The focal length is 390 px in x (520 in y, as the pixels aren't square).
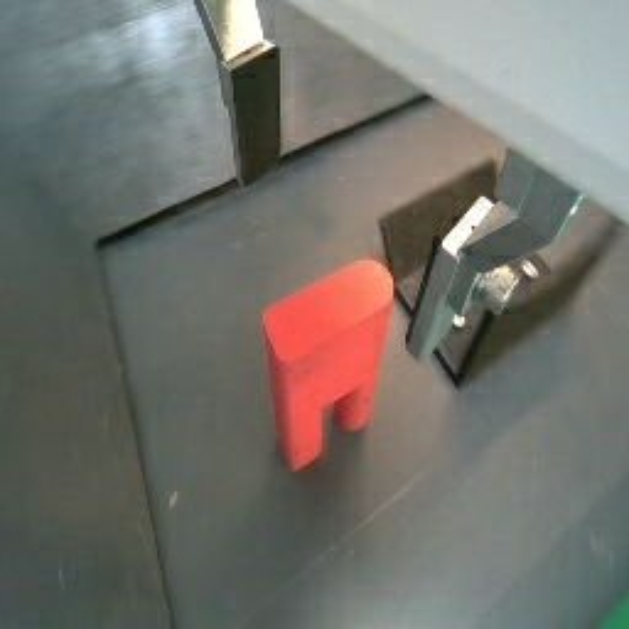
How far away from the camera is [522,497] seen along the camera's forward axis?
23.7 cm

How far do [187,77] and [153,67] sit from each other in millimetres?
28

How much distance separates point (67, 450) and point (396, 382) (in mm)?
206

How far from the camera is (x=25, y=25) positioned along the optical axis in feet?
0.964

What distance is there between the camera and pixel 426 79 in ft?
0.238

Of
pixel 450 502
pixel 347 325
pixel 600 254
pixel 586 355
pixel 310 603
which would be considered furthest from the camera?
pixel 586 355

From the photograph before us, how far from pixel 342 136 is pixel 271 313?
0.888 feet

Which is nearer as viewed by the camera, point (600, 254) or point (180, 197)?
point (600, 254)

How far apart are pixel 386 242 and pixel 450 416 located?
10.7 cm

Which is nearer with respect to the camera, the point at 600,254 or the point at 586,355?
the point at 600,254

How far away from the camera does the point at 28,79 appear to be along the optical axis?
29.6 cm

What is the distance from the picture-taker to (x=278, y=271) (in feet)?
1.046

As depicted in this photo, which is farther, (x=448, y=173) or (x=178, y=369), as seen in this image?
(x=448, y=173)

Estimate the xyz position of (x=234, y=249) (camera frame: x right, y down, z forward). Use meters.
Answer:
(-0.062, -0.043, 0.330)

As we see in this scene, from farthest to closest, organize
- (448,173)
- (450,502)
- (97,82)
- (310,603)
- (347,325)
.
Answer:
(448,173) > (97,82) > (450,502) > (310,603) > (347,325)

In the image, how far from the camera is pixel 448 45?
0.067 metres

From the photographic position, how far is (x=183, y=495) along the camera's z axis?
0.238m

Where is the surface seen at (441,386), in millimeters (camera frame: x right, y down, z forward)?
(94, 37, 271)

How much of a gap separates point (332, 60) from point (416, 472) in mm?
303

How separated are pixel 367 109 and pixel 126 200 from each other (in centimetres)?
24.4

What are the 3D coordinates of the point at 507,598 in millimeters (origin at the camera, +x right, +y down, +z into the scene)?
(112, 118, 212)

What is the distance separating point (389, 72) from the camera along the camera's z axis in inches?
15.96

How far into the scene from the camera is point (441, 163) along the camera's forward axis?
381 millimetres
